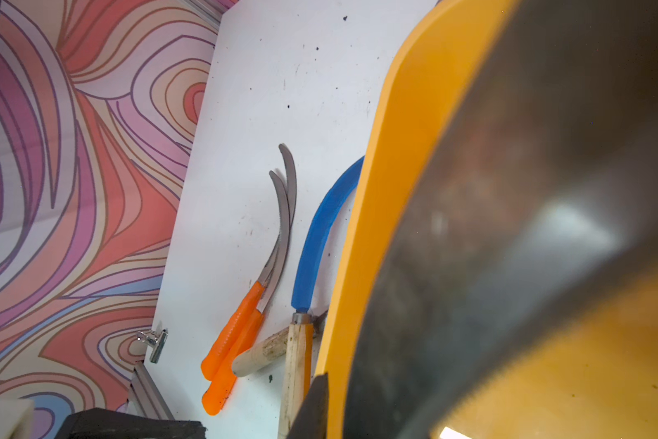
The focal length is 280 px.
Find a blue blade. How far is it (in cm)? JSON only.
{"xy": [328, 209], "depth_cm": 27.0}
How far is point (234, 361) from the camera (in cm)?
31.8
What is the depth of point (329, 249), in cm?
28.5
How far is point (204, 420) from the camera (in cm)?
37.8
